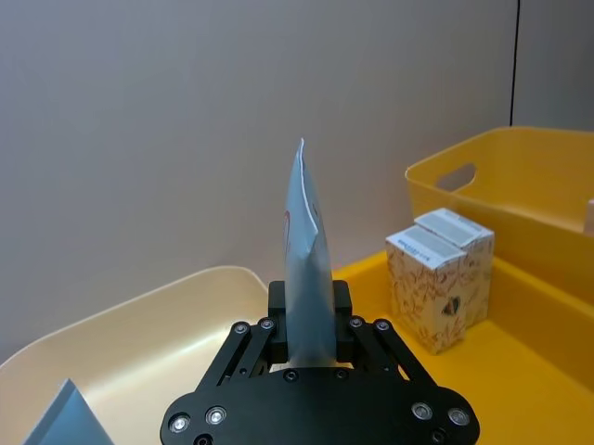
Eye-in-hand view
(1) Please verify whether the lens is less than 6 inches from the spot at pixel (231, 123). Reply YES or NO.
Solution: NO
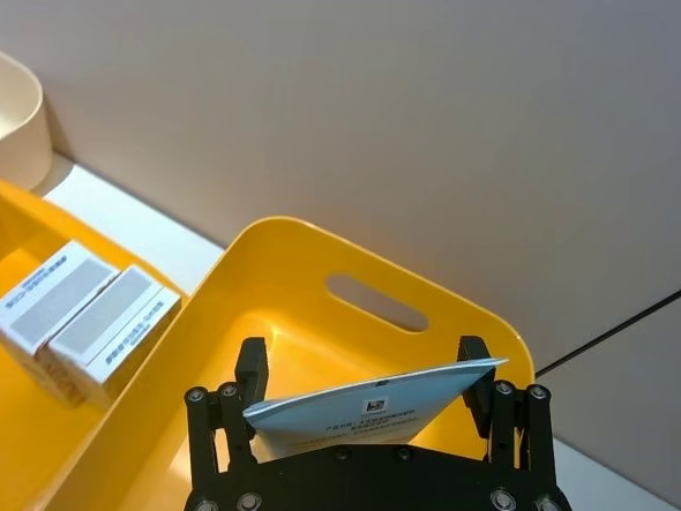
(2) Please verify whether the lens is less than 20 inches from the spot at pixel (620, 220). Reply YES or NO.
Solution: YES
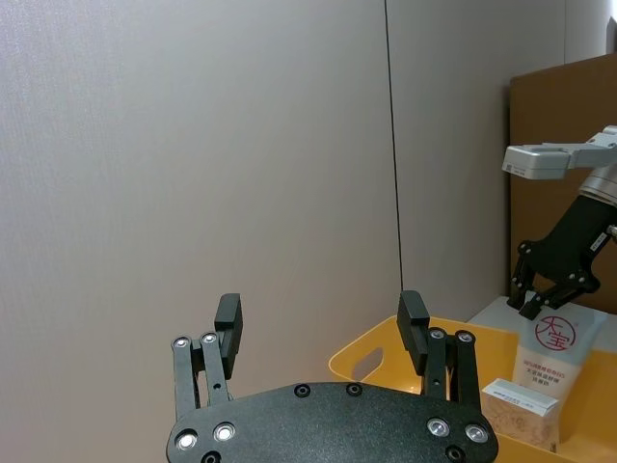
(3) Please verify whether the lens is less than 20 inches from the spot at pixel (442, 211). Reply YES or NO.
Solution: NO
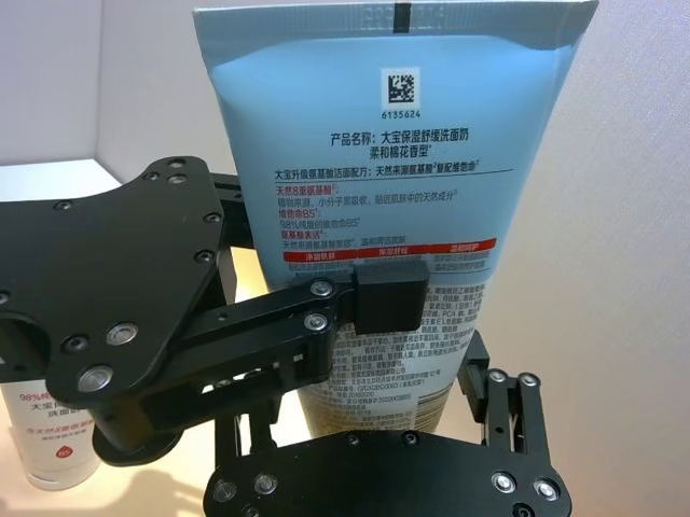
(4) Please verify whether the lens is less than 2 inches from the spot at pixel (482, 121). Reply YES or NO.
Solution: NO
